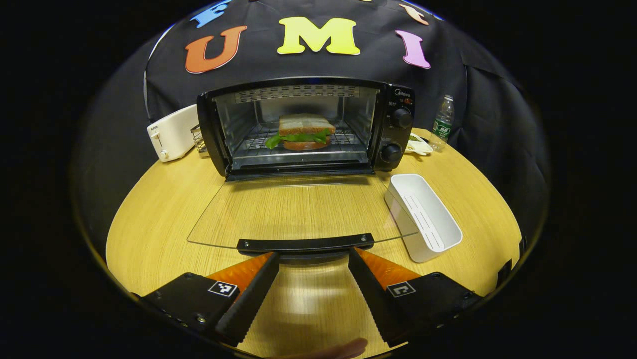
The black electric oven at <304, 127> is how far from the camera in centimetres? Return JSON.

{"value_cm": 25.2}

The white rectangular plastic tray at <423, 215>: more than 9 centimeters from the lens or not? Return JSON.

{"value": true}

Which lies at the greater depth: the spot at <374, 138> or the spot at <259, 285>? Return JSON.

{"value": "spot at <374, 138>"}

